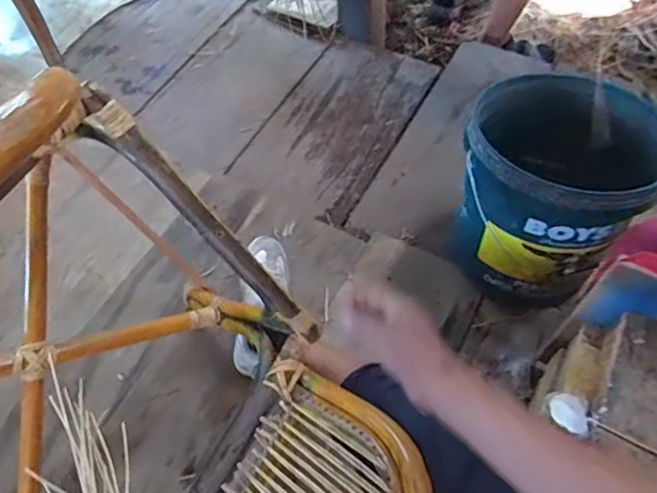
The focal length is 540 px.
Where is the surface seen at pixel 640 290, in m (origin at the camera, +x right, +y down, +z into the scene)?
(0.381, 0.053, 0.703)

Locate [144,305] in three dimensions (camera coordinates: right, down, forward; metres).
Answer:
(-0.397, 0.126, 1.121)

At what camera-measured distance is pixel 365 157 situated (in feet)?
4.160

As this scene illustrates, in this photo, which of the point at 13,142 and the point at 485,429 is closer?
the point at 13,142

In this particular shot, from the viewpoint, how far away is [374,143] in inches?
51.20

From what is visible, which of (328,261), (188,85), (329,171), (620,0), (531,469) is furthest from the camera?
(620,0)

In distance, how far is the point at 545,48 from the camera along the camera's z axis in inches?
67.24

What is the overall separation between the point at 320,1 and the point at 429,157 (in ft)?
1.709

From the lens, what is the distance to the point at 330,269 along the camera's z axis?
1.104 meters

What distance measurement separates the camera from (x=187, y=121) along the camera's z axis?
1317mm

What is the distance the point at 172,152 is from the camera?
1.248 meters

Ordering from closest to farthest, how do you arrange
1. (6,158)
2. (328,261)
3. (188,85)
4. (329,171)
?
(6,158)
(328,261)
(329,171)
(188,85)

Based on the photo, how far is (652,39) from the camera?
5.689 ft

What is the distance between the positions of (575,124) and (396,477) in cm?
68.3

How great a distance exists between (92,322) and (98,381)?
15.6 cm

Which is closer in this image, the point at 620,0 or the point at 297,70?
the point at 297,70

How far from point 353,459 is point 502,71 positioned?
1.175 m

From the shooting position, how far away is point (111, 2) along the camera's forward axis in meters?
1.611

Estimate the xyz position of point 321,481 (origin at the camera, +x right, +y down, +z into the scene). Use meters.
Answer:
(-0.010, 0.271, 0.632)

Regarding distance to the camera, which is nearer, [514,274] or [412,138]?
[514,274]

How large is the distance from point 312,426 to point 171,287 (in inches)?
23.06

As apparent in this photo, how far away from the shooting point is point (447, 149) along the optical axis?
130.3 cm

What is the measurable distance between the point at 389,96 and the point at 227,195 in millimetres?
517
